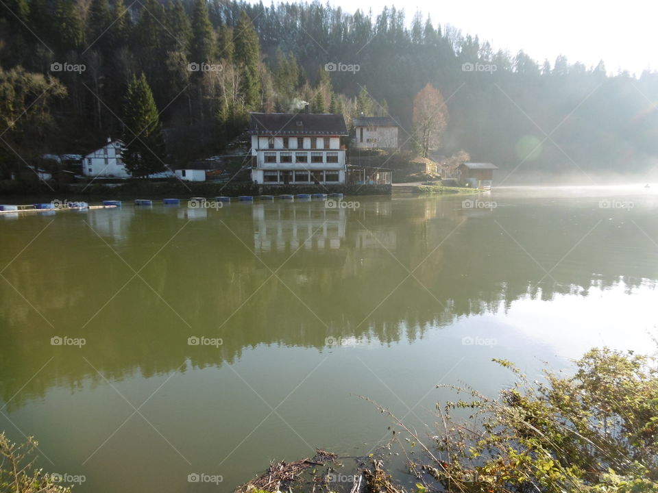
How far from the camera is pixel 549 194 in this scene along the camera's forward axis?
148ft

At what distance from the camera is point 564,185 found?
62.8 metres

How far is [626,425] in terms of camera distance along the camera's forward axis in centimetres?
382

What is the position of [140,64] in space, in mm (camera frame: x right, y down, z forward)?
(-26226, -25274, 57750)

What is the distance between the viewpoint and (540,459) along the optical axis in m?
3.37

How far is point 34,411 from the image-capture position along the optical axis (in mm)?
5922

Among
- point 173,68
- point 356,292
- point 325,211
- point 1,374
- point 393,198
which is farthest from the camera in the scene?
point 173,68

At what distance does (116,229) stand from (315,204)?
1637 cm

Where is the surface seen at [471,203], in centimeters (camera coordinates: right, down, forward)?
(1197, -366, 3500)

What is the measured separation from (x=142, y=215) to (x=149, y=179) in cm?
1752

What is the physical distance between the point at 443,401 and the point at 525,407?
1484mm

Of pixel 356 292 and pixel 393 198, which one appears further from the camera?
pixel 393 198

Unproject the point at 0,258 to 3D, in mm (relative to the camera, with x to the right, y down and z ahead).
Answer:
(-11936, 436, 15102)

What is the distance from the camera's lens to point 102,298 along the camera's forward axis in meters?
10.6

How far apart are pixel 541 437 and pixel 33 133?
50.7 m

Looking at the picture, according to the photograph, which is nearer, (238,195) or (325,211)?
(325,211)

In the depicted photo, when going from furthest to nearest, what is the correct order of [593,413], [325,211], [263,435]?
[325,211] > [263,435] > [593,413]

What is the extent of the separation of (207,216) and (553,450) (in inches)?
1008

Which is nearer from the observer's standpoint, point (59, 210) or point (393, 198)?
point (59, 210)

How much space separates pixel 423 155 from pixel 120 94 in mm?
41432

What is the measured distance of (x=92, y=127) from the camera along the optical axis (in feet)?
180

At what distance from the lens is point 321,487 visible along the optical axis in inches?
166

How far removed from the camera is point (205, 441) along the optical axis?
203 inches
